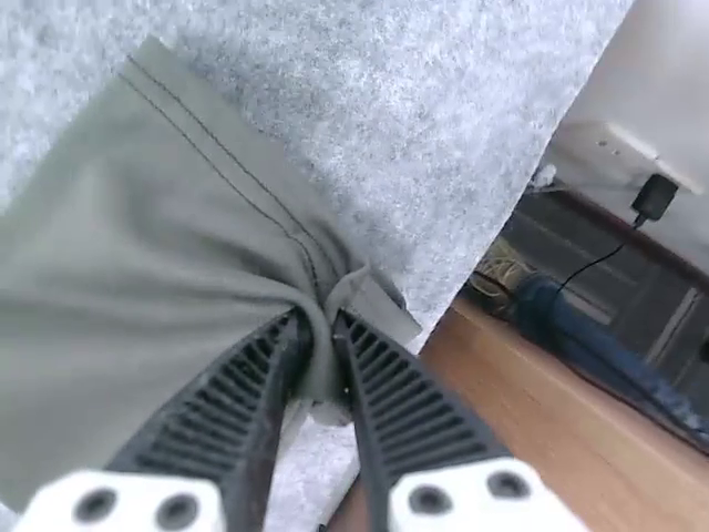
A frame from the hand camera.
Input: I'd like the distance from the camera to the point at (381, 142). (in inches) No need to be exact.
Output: 9 in.
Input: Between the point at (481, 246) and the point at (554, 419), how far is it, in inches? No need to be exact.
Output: 4 in.
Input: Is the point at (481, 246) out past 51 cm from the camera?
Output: No.
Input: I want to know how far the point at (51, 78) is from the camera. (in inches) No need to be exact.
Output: 7 in.
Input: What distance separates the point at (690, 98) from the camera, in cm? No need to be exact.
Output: 56 cm.
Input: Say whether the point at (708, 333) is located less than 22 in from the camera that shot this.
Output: No.
